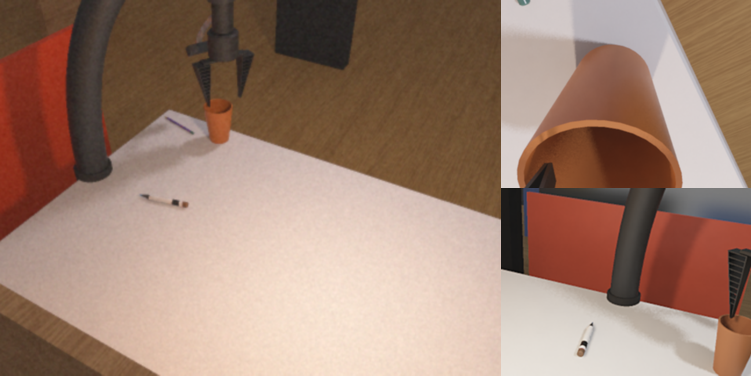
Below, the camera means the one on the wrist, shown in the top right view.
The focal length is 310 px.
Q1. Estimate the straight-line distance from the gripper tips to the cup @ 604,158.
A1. 6.8 centimetres

